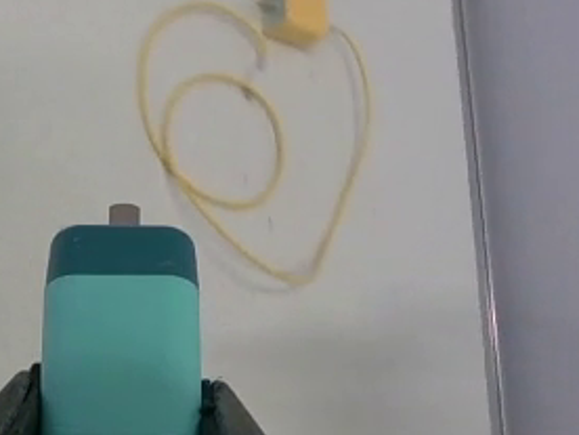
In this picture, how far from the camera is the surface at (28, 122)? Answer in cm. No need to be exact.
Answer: roughly 46 centimetres
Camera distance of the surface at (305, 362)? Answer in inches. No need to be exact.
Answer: roughly 23 inches
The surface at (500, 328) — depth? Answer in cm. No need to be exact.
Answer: roughly 85 centimetres
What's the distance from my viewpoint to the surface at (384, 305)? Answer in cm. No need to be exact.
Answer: roughly 67 centimetres
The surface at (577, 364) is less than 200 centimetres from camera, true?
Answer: yes
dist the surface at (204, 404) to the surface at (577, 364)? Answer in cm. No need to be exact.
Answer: roughly 73 centimetres
